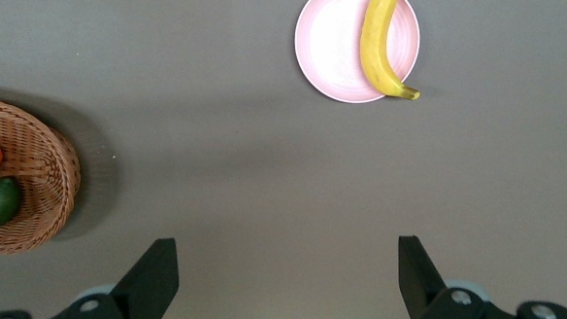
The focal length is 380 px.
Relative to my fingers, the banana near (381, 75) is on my right.
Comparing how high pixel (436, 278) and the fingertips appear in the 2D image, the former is lower.
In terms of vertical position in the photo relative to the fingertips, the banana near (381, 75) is further up.
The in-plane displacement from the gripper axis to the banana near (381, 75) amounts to 4.7in right and 2.3in up.
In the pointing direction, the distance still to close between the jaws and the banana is 16.5in.
